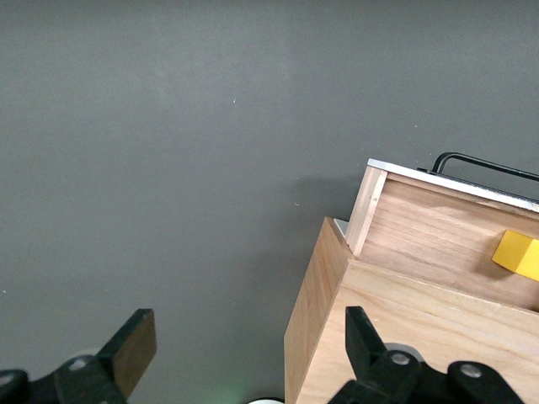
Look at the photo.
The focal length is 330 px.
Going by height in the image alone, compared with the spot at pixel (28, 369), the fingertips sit higher.
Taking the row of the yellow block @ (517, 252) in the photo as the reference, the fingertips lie below it.
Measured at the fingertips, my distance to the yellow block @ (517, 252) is 404mm.
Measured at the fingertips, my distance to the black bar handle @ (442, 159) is 355mm.
